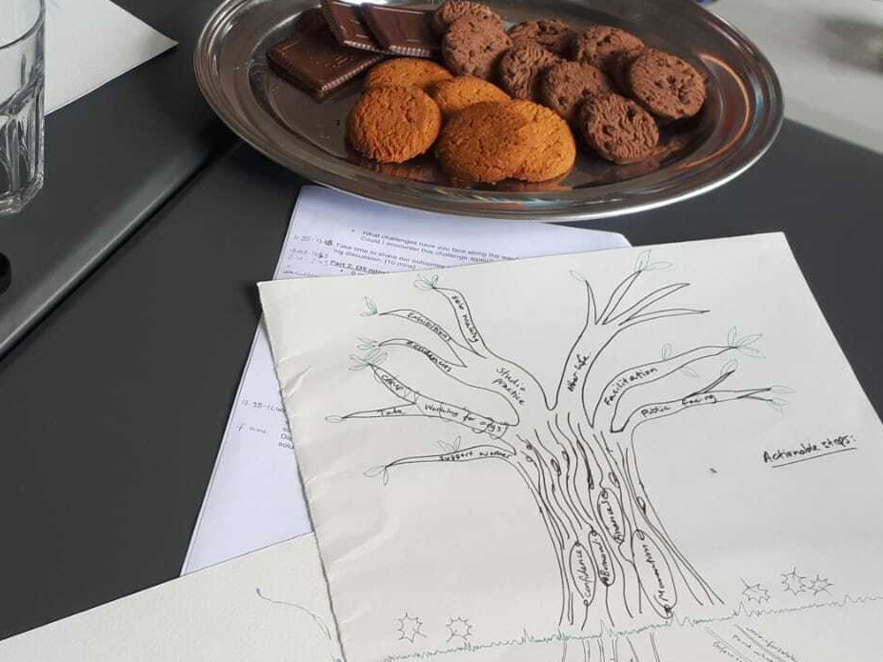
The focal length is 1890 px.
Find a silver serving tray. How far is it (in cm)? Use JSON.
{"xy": [515, 0], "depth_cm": 116.2}
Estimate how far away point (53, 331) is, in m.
0.969
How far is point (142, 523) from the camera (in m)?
0.889
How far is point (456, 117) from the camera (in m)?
1.055
